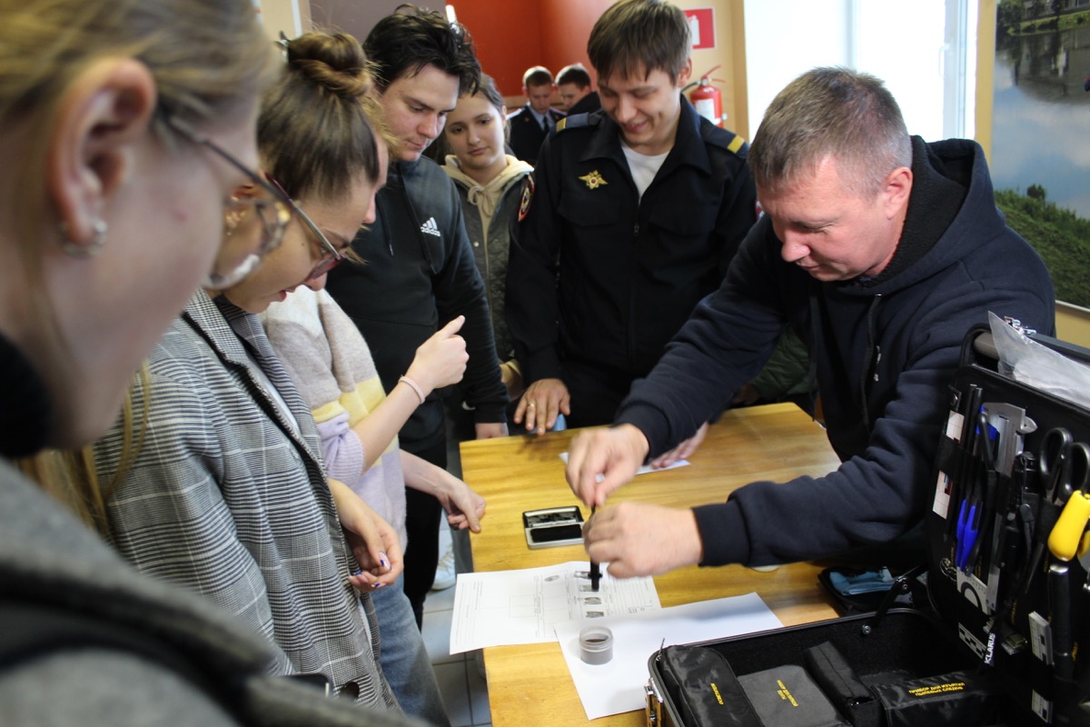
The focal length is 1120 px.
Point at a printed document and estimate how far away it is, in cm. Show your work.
Position in the image: (540, 604)
Edges: (452, 619), (653, 586)
Size in the image = sqrt((653 - 452)^2 + (619 - 586)^2) = 204 px
Physical size: about 28.0 cm
Depth = focal length * physical size / size in the image = 1120 * 28.0 / 204 = 153.7 cm
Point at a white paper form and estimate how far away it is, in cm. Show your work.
Position in the image: (645, 641)
Edges: (573, 678), (763, 602)
Size in the image = sqrt((763 - 573)^2 + (678 - 602)^2) = 205 px
Physical size: about 26.6 cm
Depth = focal length * physical size / size in the image = 1120 * 26.6 / 205 = 145.3 cm
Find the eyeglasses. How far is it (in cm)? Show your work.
Position in the image: (242, 206)
Edges: (174, 116), (262, 256)
Size in the image = sqrt((262 - 174)^2 + (256 - 116)^2) = 165 px
Physical size: about 13.6 cm
Depth = focal length * physical size / size in the image = 1120 * 13.6 / 165 = 92.3 cm
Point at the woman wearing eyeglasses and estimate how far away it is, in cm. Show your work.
Position in the image: (247, 414)
Edges: (274, 671), (302, 38)
Size in the image = sqrt((302 - 274)^2 + (671 - 38)^2) = 634 px
Physical size: about 77.3 cm
Depth = focal length * physical size / size in the image = 1120 * 77.3 / 634 = 136.6 cm
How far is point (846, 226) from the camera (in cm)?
154.9
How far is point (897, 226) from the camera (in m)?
1.58
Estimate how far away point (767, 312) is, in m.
1.93
